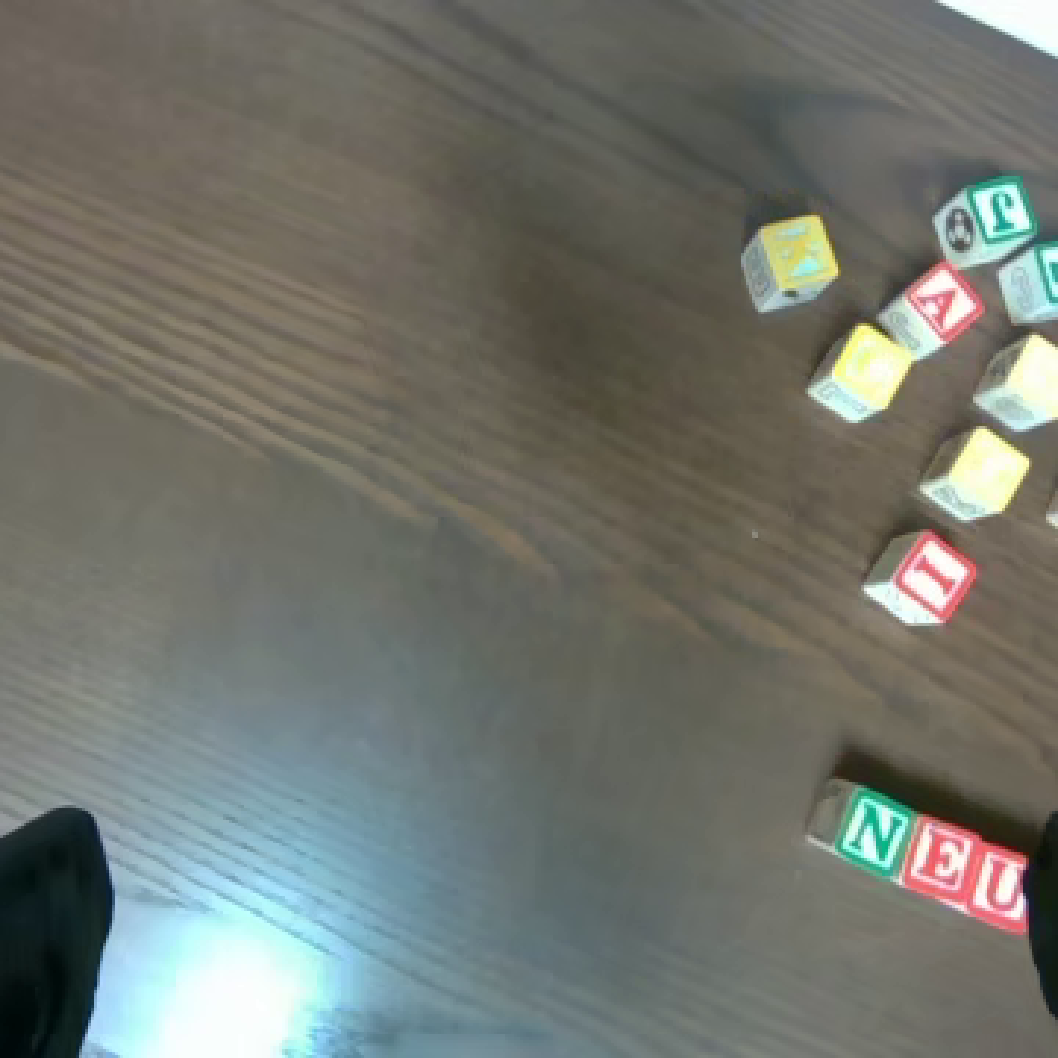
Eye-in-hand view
**Question:** Set the gripper width for the yellow cube seen at <974, 474>: how wide is it, in mm?
**Answer:** 37

